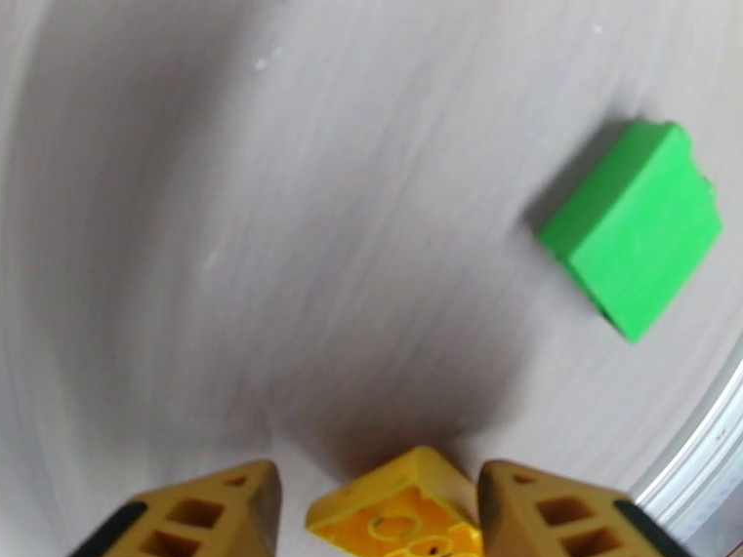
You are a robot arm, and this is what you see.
Operator: how far sideways is the loose yellow brick located at [400, 527] from the tool tip
Robot: right by 5 mm
Operator: Does reaching the loose green brick located at [635, 228] mean moving the hand left or right?
Robot: right
Operator: What vertical correction in the tool frame aligns the tool tip with the loose yellow brick located at [400, 527]?
Robot: down by 10 mm
